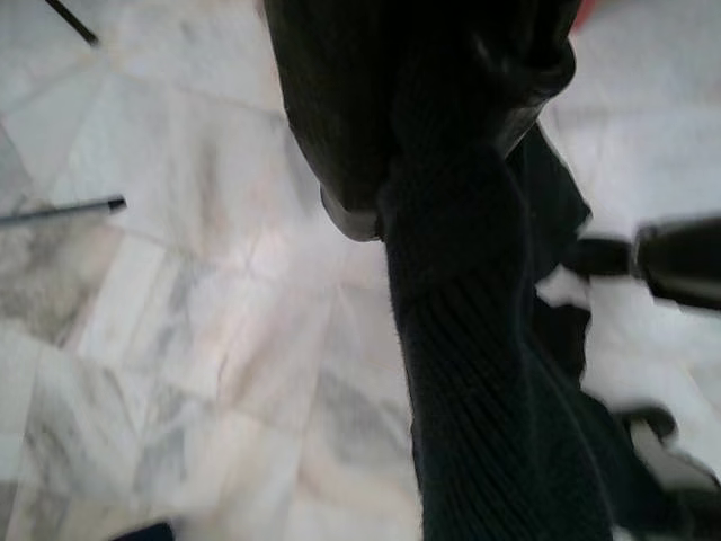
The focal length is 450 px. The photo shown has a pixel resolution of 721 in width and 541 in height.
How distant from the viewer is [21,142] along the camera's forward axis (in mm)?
950

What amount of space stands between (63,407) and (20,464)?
0.179 meters

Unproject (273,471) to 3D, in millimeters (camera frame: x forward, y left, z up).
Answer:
(859, 166, -371)

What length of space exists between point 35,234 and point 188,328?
16.06 inches

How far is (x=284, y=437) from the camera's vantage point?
850 mm

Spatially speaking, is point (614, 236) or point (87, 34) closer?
point (614, 236)

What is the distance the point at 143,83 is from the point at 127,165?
0.164 metres

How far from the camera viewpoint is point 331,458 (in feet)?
2.731

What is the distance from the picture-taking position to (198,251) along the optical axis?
87.4cm

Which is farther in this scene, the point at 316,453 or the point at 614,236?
the point at 316,453

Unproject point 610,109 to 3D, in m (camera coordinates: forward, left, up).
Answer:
(0.704, -0.396, 0.266)

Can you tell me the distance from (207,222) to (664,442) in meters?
0.857

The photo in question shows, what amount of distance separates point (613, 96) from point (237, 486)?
96.1 cm

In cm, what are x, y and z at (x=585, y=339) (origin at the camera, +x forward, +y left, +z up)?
(70.3, -35.5, -9.7)

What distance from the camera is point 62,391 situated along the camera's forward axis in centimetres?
95.3

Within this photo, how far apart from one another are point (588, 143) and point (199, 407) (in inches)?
33.27

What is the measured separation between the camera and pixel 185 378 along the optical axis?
890 mm

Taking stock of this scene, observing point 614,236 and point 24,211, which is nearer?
point 614,236

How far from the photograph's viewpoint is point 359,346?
0.813 metres

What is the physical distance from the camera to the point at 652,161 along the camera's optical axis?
27.22 inches

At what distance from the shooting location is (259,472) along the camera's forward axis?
865 millimetres
